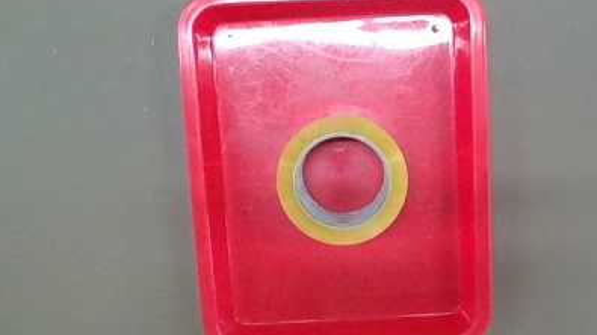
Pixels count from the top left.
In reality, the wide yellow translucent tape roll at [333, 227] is 111 millimetres wide.
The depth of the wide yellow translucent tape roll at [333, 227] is 505 millimetres.
